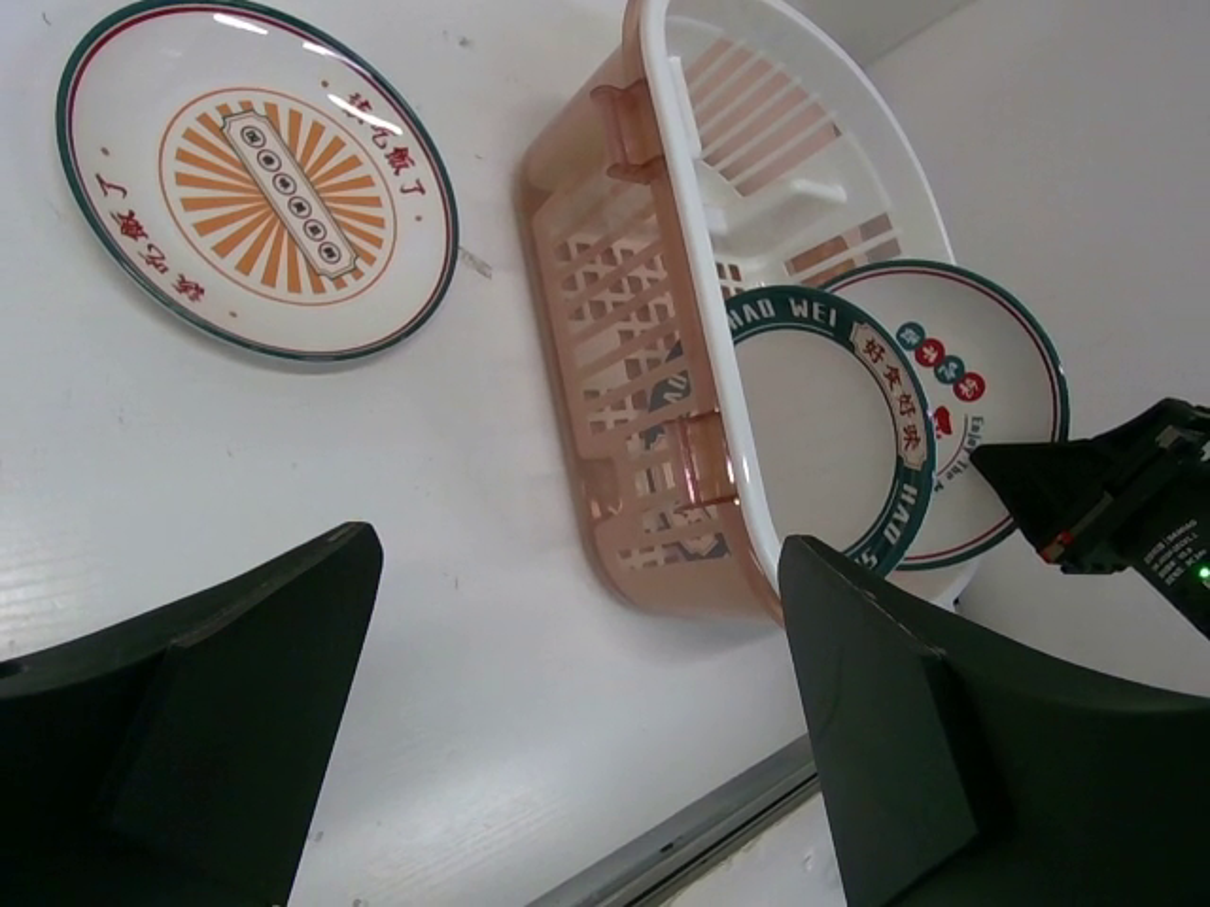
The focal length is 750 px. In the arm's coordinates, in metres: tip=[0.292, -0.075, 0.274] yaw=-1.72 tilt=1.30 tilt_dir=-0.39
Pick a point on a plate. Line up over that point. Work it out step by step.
Plate: at (250, 169)
Going straight down, the gripper lands at: (222, 632)
Gap right in the picture: about -0.028 m, ignoring height (the point only appears right of the landing spot because of the viewpoint)
Gap up in the picture: about 0.238 m
Picture right, in the arm's axes = (cos(yaw), sin(yaw)) = (cos(-1.72), sin(-1.72)) = (-0.149, -0.989)
Picture up, in the arm's axes = (-sin(yaw), cos(yaw)) = (0.989, -0.149)
Move = gap right * picture right + gap up * picture up = -0.028 * (-0.149, -0.989) + 0.238 * (0.989, -0.149) = (0.240, -0.008) m
Target = tip + move = (0.292, -0.075) + (0.240, -0.008) = (0.532, -0.083) m
Distance to move = sqrt(0.240^2 + (-0.008)^2) = 0.240 m
Already lined up (within 0.02 m)? 0.240 >= 0.02, so no
